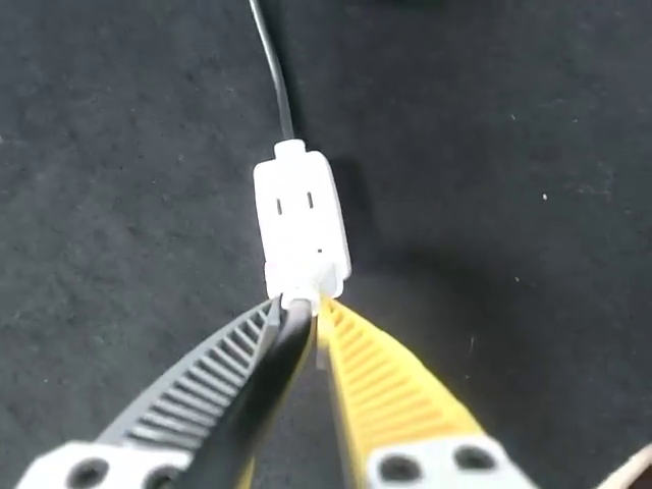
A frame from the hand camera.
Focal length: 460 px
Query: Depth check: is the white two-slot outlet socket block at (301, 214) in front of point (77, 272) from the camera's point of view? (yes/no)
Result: Yes.
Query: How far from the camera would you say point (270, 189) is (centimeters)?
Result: Point (270, 189) sits about 16.5 centimeters away.
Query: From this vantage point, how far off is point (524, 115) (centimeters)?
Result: The depth is 18.3 centimeters.
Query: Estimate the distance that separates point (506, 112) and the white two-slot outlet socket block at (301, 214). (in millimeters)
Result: approx 94 millimeters
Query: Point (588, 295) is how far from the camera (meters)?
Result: Estimated at 0.181 meters.
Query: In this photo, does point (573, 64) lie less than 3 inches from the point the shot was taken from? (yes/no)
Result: No.
